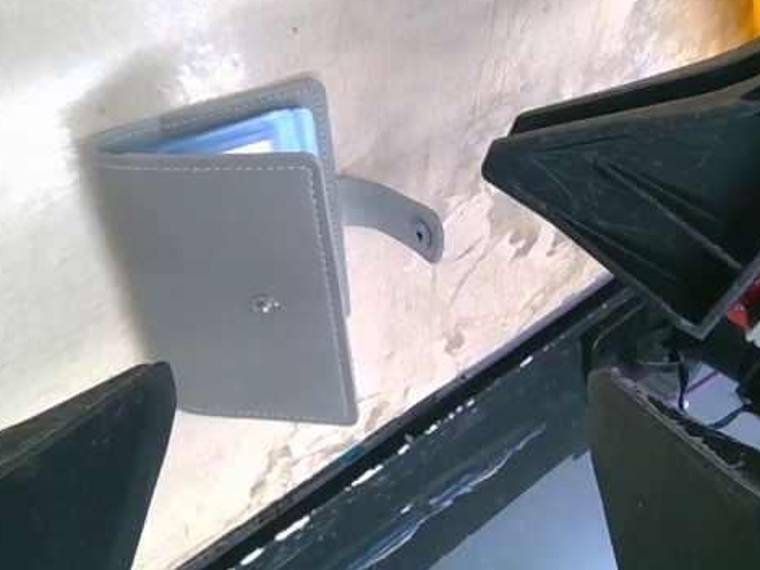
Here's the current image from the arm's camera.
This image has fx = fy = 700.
For the fingertips to be even with the card holder at (x=224, y=196), the arm must advance 7 centimetres.
Compared with the jaws, the card holder at (x=224, y=196) is off to the left.
